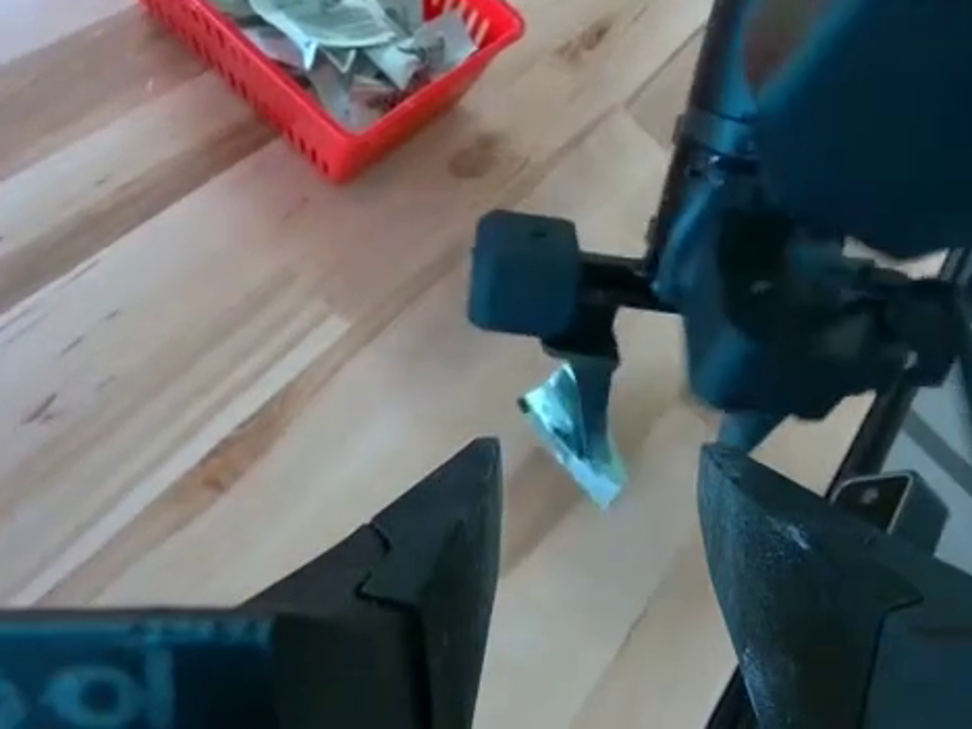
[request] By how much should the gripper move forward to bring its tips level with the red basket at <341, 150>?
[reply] approx. 7.4 inches
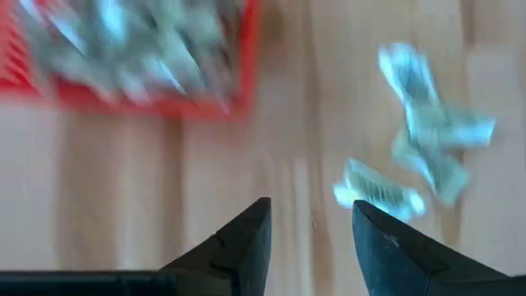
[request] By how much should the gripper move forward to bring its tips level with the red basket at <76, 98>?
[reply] approx. 2.8 inches
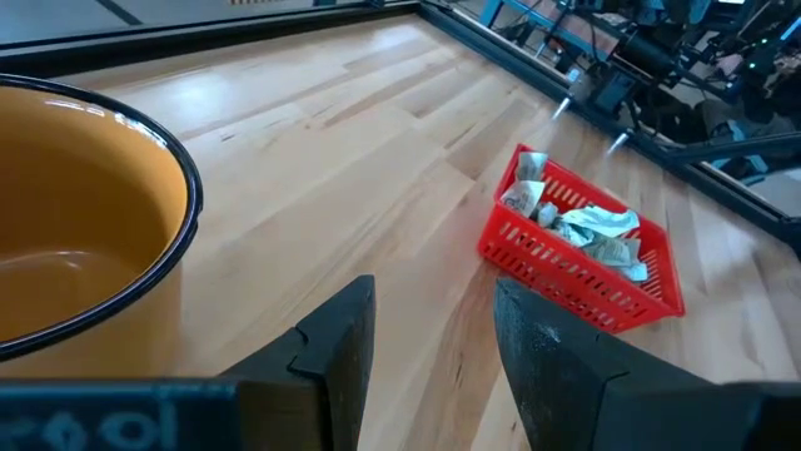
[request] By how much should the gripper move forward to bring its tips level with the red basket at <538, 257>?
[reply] approx. 6.9 inches
